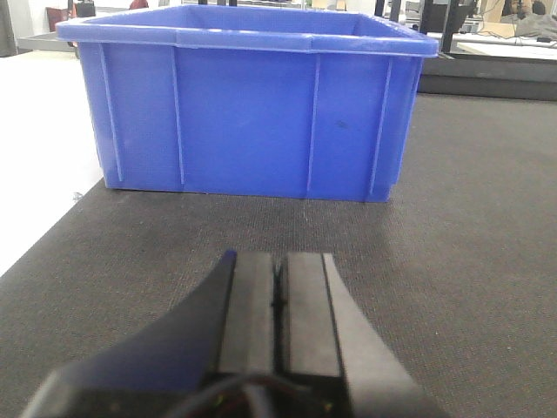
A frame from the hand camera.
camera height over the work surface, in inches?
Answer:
The camera is at 8.1 inches.
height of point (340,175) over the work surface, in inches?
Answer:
It's 1.3 inches up.
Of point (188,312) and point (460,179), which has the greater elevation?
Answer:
Point (188,312) is higher.
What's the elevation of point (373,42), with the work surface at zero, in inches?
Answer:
Its height is 6.6 inches.
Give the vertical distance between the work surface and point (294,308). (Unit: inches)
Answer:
Its height is 5.6 inches.
